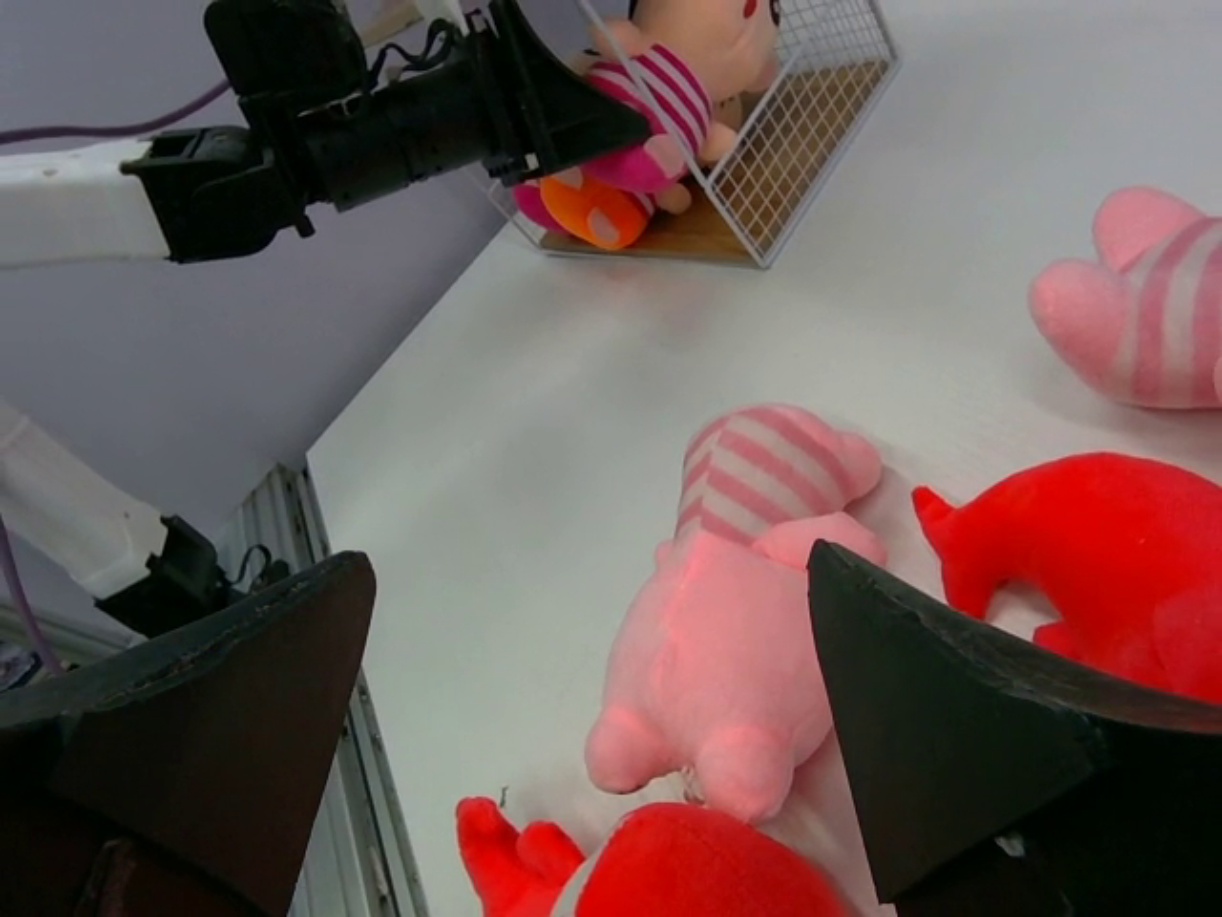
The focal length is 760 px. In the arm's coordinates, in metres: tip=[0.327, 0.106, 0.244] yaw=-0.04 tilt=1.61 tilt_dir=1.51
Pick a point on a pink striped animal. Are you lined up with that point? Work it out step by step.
Pink striped animal: pixel (1131, 316)
Spot straight below the gripper: (935, 841)
Gap right in the picture: about 0.137 m
Gap up in the picture: about 0.143 m
Picture right, in the arm's axes = (cos(yaw), sin(yaw)) = (cos(-0.04), sin(-0.04)) = (0.999, -0.040)
Picture up, in the arm's axes = (-sin(yaw), cos(yaw)) = (0.040, 0.999)
Move = gap right * picture right + gap up * picture up = 0.137 * (0.999, -0.040) + 0.143 * (0.040, 0.999) = (0.143, 0.137) m
New position = tip + move = (0.327, 0.106) + (0.143, 0.137) = (0.470, 0.243) m
Length of the move = sqrt(0.143^2 + 0.137^2) = 0.198 m
Lined up (within 0.02 m)? 0.198 >= 0.02, so no
